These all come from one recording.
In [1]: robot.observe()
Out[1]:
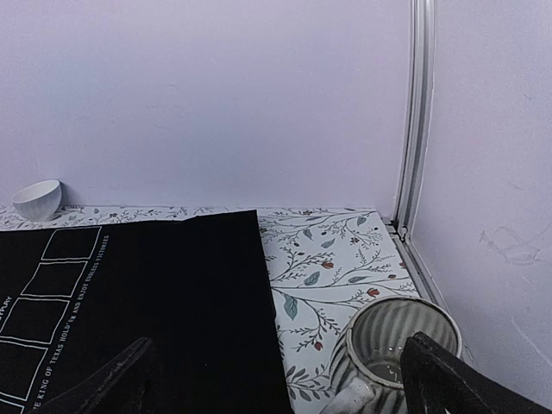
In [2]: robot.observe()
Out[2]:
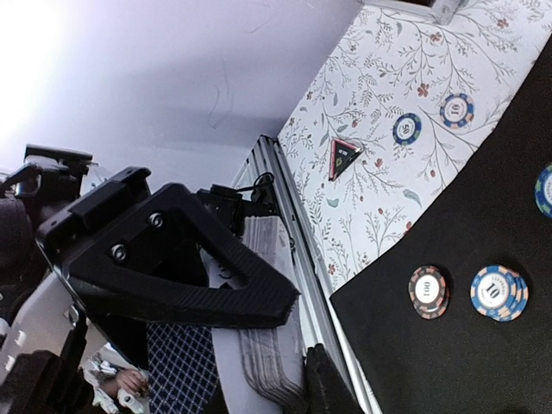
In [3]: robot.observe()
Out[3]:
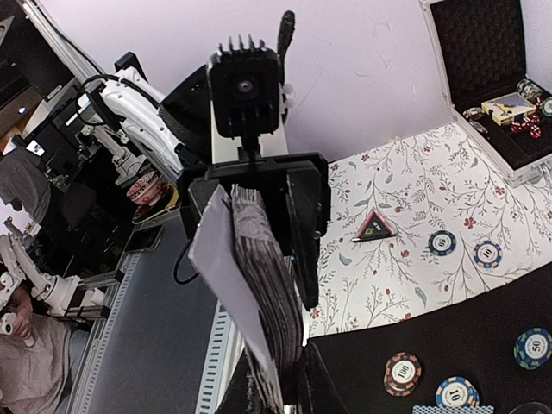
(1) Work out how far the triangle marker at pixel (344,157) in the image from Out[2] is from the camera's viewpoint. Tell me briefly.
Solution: It's about 390mm away.
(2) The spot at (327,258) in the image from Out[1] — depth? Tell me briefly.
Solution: The spot at (327,258) in the image from Out[1] sits about 383mm away.
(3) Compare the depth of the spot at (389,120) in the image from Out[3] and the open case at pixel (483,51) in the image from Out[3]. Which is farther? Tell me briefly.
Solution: The spot at (389,120) in the image from Out[3] is further away.
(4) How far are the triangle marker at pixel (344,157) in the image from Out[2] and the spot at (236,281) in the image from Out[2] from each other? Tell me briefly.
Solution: I get 324mm.
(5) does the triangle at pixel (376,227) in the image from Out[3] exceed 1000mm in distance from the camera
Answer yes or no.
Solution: no
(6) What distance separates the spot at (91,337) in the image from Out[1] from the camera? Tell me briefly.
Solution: Roughly 249mm from the viewpoint.
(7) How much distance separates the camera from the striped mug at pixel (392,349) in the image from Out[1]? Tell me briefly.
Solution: It's roughly 216mm from the lens.
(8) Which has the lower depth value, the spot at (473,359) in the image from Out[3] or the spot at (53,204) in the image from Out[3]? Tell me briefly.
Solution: The nearer one is the spot at (473,359) in the image from Out[3].
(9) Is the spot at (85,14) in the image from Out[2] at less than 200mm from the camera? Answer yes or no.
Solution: no
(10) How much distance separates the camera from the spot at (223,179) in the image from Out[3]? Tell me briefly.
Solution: Roughly 174mm from the viewpoint.
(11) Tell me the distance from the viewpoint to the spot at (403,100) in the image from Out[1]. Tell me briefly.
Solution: Roughly 428mm.
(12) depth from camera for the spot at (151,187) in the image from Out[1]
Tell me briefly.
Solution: It's 520mm away.
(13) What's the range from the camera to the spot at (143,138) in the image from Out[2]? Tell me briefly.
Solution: It's about 594mm away.
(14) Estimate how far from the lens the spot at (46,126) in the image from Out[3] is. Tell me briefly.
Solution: Approximately 2903mm.
